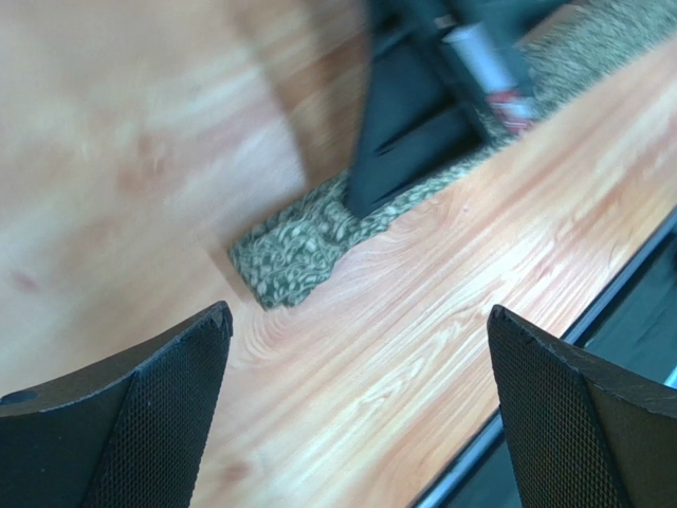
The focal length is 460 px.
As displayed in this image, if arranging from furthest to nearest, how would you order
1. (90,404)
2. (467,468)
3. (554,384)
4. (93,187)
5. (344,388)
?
1. (467,468)
2. (344,388)
3. (93,187)
4. (554,384)
5. (90,404)

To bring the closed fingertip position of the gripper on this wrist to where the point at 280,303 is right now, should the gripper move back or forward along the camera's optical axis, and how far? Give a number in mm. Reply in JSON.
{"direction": "forward", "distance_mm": 87}

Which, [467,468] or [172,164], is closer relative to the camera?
[172,164]

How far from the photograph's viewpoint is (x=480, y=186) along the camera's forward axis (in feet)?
1.002

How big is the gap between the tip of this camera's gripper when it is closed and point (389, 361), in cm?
15.0

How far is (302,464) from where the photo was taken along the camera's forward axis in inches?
10.60

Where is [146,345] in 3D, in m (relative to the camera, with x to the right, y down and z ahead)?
(-0.044, 0.021, 0.108)

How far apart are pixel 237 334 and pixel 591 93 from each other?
0.318m

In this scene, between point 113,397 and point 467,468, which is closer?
point 113,397

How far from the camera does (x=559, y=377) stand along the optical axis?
0.092 meters

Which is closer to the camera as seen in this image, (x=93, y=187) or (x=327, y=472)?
(x=93, y=187)

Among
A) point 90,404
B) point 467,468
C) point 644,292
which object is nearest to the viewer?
point 90,404

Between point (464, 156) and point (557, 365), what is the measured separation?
0.437ft

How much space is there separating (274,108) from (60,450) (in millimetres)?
202

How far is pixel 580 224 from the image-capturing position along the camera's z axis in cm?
35.4

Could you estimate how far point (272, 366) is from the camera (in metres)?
0.255

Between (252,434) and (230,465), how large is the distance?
1.9 centimetres

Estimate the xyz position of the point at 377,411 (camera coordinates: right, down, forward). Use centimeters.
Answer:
(2.5, 10.0, 28.9)

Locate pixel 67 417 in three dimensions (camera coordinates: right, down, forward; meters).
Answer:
(-0.040, 0.024, 0.068)

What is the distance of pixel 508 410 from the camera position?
0.410 ft

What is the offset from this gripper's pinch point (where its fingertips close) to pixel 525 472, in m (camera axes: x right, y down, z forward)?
(0.040, 0.035, -0.038)

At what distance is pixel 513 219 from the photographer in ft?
1.056

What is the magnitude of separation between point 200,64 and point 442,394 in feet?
0.817

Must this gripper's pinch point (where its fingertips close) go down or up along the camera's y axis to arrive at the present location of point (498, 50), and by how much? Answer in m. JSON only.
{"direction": "up", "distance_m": 0.097}

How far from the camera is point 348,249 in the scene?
24.9 centimetres

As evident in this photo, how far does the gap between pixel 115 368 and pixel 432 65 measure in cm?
17.0

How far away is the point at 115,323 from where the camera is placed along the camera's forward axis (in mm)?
218
